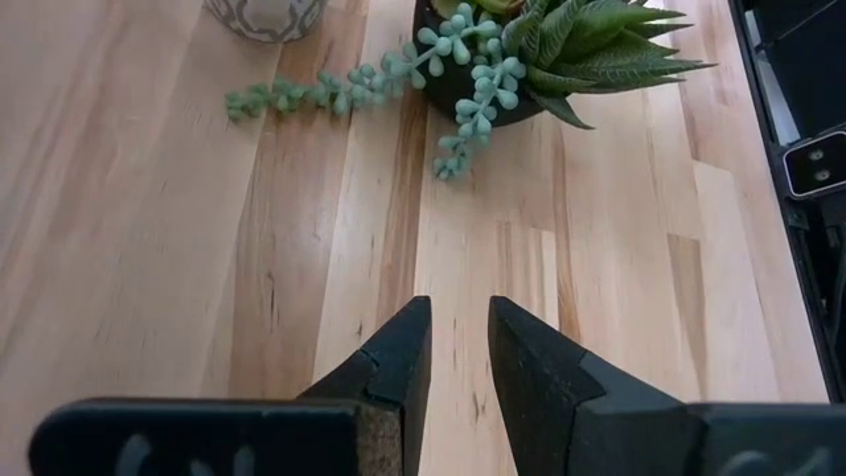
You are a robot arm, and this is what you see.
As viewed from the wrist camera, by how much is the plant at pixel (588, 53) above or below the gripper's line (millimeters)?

69 up

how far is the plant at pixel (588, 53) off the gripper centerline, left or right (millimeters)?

61 to the right

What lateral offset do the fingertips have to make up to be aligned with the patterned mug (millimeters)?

93 to the left

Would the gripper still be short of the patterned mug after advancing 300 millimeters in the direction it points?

No

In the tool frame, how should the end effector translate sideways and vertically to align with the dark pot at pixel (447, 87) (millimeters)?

1 to the right, 55 up

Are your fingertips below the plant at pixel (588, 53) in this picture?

Yes

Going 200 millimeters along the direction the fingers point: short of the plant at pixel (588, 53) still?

No

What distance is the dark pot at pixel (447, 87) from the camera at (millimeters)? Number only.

224

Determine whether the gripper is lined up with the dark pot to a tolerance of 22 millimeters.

No

